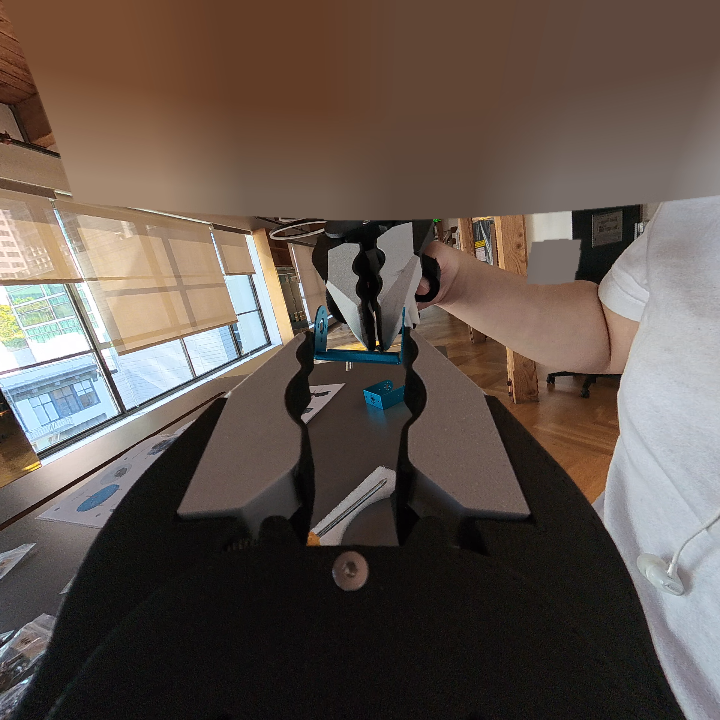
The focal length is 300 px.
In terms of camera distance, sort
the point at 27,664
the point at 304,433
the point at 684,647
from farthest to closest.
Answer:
the point at 27,664
the point at 684,647
the point at 304,433

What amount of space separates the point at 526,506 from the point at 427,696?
0.04m

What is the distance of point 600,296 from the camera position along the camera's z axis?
0.32 meters

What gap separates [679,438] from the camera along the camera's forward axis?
0.16 metres

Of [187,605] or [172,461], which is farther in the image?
[172,461]

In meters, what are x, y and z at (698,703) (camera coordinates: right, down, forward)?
(0.137, 0.139, 0.123)

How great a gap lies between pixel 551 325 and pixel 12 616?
0.56 meters

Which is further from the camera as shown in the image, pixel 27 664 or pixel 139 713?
pixel 27 664

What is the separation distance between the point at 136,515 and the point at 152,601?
0.070ft

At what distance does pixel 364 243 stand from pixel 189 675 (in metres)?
0.23

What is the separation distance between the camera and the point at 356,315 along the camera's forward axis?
0.17 m

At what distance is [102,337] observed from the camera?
3508 mm

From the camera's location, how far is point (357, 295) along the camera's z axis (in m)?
0.17

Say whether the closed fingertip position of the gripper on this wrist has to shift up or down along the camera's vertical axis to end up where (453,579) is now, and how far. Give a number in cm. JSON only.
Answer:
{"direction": "down", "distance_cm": 5.0}

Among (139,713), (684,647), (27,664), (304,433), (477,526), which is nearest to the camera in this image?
(139,713)

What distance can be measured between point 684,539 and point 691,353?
0.10 meters

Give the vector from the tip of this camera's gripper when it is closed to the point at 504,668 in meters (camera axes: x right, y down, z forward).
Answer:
(0.020, 0.056, -0.112)

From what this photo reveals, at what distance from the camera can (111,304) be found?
3499mm

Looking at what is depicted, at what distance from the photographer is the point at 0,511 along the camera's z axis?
0.43 m

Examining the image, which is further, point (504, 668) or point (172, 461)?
point (172, 461)

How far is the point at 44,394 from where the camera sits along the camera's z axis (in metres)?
2.98

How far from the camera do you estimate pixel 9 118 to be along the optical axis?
107.38 inches

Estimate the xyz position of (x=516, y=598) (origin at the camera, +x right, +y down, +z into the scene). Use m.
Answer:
(0.024, 0.037, 0.047)

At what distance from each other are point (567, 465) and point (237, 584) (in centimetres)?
223.4

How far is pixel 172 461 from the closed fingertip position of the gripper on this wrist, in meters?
0.10

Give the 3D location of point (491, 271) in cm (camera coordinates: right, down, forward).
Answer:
(13.5, -9.1, 30.9)

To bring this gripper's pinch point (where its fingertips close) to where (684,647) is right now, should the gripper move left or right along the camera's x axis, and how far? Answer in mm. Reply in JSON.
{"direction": "right", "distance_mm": 146}
